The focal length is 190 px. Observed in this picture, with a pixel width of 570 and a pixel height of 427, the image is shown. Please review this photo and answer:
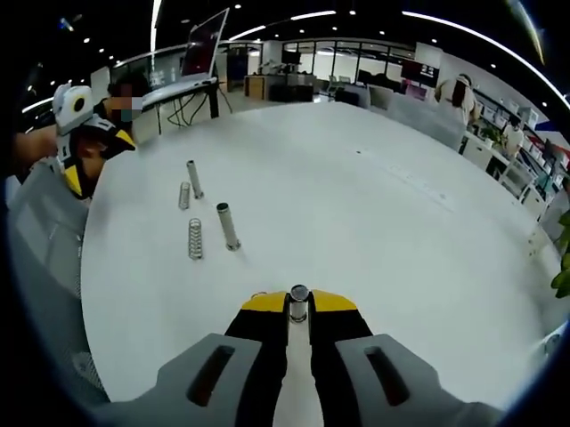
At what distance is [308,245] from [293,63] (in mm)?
5179

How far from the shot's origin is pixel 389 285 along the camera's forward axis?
168mm

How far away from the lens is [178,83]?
50.6 cm

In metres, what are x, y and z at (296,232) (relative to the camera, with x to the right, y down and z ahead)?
(0.005, 0.025, 0.219)

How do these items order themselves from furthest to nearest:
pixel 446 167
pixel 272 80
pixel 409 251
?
pixel 272 80
pixel 446 167
pixel 409 251

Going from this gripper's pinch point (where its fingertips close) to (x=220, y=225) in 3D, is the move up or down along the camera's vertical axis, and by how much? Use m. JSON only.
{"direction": "up", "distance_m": 0.044}

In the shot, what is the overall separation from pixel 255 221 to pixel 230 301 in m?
0.10

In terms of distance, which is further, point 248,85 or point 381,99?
point 248,85

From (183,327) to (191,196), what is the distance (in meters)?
0.19

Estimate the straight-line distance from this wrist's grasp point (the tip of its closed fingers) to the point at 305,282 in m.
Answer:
0.05

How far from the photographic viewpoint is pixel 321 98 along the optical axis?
462.9 centimetres

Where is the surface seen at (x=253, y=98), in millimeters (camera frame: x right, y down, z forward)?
(-1057, -3080, 4428)

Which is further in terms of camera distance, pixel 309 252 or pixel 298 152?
pixel 298 152

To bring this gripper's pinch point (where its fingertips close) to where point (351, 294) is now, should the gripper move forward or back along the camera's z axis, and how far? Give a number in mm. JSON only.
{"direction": "forward", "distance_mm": 36}

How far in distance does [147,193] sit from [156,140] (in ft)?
1.12

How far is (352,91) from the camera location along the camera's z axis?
3.87m

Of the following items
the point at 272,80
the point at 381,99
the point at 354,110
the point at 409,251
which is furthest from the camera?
the point at 272,80

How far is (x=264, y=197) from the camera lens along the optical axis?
26.5 cm

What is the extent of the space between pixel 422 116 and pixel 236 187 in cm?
100.6

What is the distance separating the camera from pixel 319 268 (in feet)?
0.60

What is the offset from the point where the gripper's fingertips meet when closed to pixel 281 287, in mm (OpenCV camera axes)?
(-14, 10, 41)

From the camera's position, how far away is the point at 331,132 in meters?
0.50

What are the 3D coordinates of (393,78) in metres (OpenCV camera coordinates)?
(2.746, -3.602, 3.646)

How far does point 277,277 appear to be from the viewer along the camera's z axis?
174mm

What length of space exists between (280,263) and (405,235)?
0.559ft

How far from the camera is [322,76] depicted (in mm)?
4732

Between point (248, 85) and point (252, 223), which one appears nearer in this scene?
point (252, 223)
